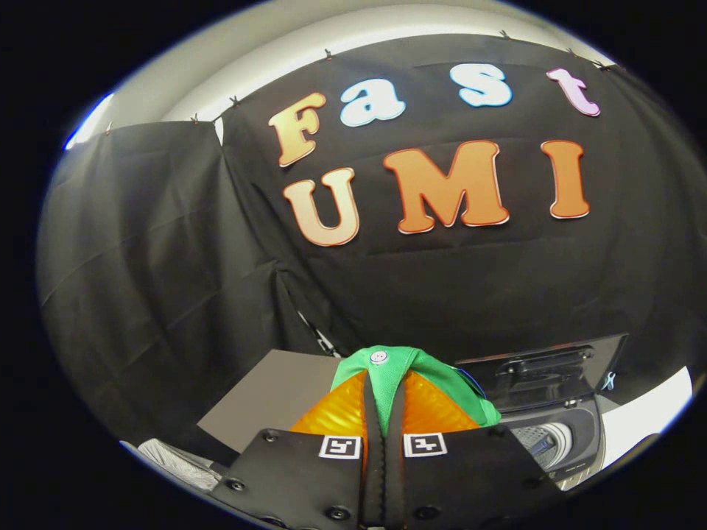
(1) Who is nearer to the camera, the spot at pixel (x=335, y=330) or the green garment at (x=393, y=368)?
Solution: green garment at (x=393, y=368)
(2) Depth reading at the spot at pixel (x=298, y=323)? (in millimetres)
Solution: 1198
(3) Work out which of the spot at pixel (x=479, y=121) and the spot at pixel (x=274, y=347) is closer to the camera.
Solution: spot at pixel (x=479, y=121)
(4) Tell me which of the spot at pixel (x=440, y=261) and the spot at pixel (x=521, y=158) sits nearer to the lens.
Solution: spot at pixel (x=521, y=158)
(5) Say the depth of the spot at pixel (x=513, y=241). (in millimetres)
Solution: 686
